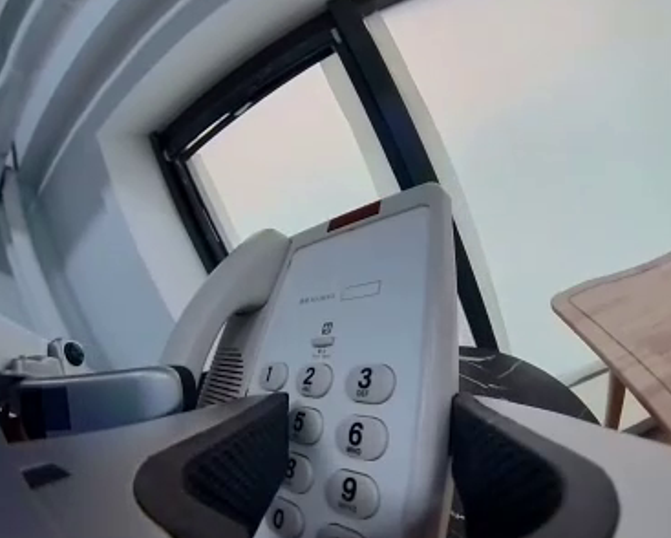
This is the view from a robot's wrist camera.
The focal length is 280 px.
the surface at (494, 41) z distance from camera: 67.4 cm.
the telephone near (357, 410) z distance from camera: 9.0 cm.
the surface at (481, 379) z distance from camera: 45.9 cm.
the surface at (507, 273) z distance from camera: 88.0 cm.
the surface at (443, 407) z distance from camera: 7.8 cm.
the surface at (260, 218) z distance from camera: 111.9 cm.
